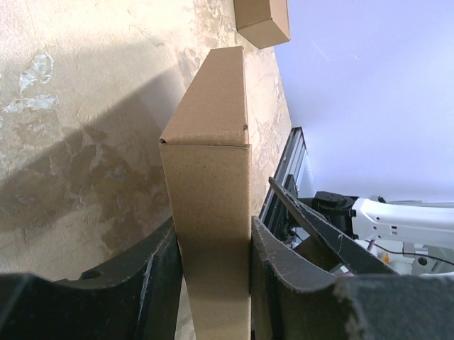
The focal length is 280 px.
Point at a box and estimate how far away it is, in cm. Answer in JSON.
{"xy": [206, 148], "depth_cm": 9.3}
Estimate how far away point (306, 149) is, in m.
0.83
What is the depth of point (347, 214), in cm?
49.0
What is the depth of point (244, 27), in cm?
44.7
